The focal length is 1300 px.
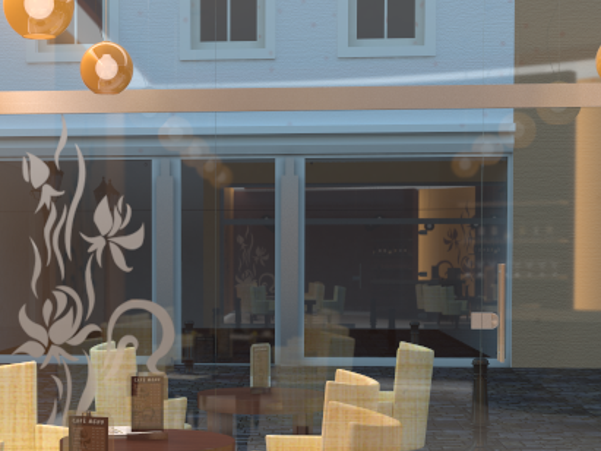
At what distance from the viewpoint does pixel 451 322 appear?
8.11 m

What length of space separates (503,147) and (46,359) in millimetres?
3140

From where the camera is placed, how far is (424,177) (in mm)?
8132

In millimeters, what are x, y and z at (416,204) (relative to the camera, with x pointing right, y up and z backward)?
(705, 126, -8124)

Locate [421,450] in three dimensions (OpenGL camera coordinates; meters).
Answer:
(0.75, -1.39, -8.08)

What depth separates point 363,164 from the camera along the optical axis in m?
8.14

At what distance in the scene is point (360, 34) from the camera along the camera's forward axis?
8.16m

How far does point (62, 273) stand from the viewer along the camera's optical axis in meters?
8.14

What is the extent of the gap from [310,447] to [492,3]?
314cm

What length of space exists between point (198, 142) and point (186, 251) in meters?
0.68

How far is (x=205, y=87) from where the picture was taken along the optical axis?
8160 millimetres

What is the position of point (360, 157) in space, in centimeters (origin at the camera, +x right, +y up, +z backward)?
(36, 42, -814)

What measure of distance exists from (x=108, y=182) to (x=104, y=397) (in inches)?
53.6

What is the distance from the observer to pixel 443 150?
8.14 metres

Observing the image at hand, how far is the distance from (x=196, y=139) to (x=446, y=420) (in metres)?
2.34

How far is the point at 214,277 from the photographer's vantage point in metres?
8.12

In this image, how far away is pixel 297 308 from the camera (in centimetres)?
812

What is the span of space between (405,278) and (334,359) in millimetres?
666
